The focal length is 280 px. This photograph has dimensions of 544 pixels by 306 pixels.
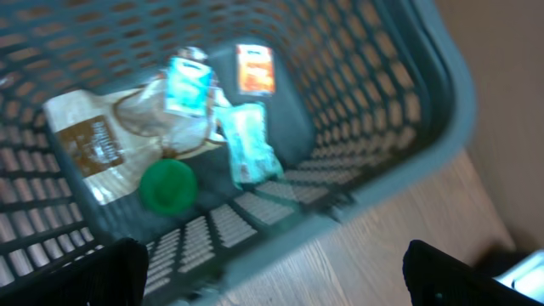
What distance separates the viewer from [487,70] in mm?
503

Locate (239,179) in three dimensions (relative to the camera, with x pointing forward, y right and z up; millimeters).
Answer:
(409, -50, -38)

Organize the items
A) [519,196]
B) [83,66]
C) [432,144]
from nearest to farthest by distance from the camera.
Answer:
[432,144], [83,66], [519,196]

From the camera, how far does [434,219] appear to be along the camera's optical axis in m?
0.541

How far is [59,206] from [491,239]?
756 mm

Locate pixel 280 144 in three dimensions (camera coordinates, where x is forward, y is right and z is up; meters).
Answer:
(0.449, 0.012, 0.015)

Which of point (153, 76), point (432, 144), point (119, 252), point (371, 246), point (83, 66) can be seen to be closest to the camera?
point (119, 252)

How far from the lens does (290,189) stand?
317 mm

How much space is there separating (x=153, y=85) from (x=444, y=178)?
0.569 metres

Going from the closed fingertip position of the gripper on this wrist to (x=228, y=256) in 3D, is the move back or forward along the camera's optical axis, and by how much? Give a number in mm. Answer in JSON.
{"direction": "forward", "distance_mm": 95}

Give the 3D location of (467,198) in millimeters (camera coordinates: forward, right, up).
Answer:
(568, 405, -92)

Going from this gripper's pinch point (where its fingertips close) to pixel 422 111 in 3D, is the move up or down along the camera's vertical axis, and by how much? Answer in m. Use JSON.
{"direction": "up", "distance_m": 0.074}

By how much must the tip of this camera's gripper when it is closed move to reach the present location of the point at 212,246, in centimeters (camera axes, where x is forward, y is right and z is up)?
(13.7, -5.0, -4.4)

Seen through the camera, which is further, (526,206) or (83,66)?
(526,206)

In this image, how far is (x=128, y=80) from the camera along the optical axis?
1.296ft

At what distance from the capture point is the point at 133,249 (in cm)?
9.4

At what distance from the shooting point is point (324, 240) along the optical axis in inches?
18.91

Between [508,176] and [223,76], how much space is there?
577 mm

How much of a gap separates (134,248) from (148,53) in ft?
1.117

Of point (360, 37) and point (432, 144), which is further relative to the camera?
point (360, 37)

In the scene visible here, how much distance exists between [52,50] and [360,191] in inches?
13.43

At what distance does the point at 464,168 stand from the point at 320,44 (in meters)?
0.440

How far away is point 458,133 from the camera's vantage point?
0.223 metres

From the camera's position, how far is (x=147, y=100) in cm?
39.3

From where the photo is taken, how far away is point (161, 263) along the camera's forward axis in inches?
10.00

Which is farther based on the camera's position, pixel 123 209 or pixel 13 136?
pixel 123 209

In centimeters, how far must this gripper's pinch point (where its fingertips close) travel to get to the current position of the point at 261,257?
8.9
